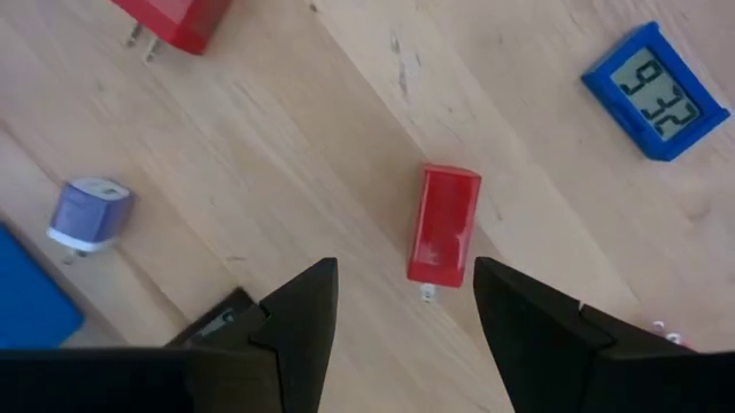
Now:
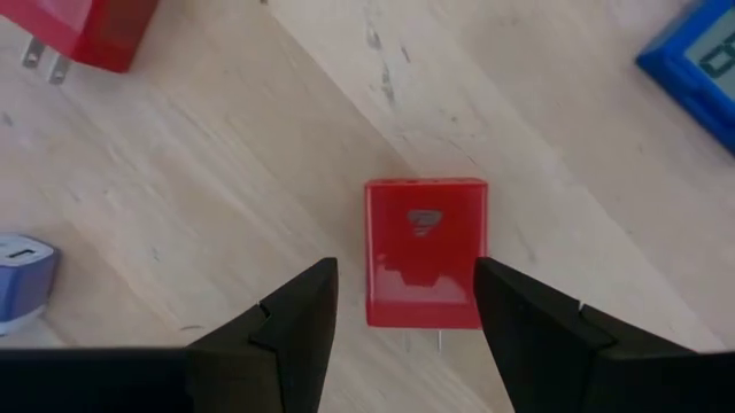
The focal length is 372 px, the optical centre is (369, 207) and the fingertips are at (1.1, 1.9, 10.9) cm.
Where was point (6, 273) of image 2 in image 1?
[102, 204]
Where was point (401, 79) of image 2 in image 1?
[413, 77]
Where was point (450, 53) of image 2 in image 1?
[451, 60]
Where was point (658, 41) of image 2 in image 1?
[596, 65]
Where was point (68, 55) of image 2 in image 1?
[167, 41]
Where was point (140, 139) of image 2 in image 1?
[207, 109]
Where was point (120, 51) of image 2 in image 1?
[200, 38]
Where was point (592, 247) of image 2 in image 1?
[542, 212]
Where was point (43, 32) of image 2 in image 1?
[152, 23]
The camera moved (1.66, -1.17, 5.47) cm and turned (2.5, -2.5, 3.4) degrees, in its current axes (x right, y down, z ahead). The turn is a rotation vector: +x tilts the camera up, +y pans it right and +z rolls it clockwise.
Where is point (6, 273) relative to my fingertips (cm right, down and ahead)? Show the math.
Match in image 1: (102, 204)
Lens distortion: small
Without the rotation = (102, 204) rotated by (-2.5, 2.5, -3.4) degrees = (126, 235)
Parallax in x = 126 - 6 = 120 px
Pixels from centre = 126 - 369 = -243 px
Depth = (focal length * move right - pixels from centre * move ahead) / parallax = (372 * 1.66 - (-243) * 5.47) / 120 = (617.52 - (-1329.21)) / 120 = 1946.73 / 120 = 16.2 cm
Right of the camera ~ -16.0 cm
Down from the camera ~ 2.9 cm
From the fingertips = (right, down, depth) - fingertips = (-16.0, 2.9, 16.2) - (1.1, 1.9, 10.9) = (-17.1, 1.0, 5.3) cm
Between the fingers? no
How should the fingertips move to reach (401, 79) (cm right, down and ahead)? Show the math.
Match in image 1: (413, 77)
Lens distortion: small
Without the rotation = (413, 77) rotated by (-2.5, 2.5, -3.4) degrees = (422, 91)
Parallax in x = 422 - 401 = 21 px
Pixels from centre = 422 - 369 = 53 px
Depth = (focal length * move right - pixels from centre * move ahead) / parallax = (372 * 1.66 - 53 * 5.47) / 21 = (617.52 - 289.91) / 21 = 327.61 / 21 = 15.6 cm
Right of the camera = (x - centre x) * depth / focal length = (401 - 369) * 15.6 / 372 = 1.3 cm
Down from the camera = (y - centre y) * depth / focal length = (79 - 207) * 15.6 / 372 = -5.4 cm
From the fingertips = (right, down, depth) - fingertips = (1.3, -5.4, 15.6) - (1.1, 1.9, 10.9) = (0.2, -7.3, 4.7) cm
Between the fingers? no
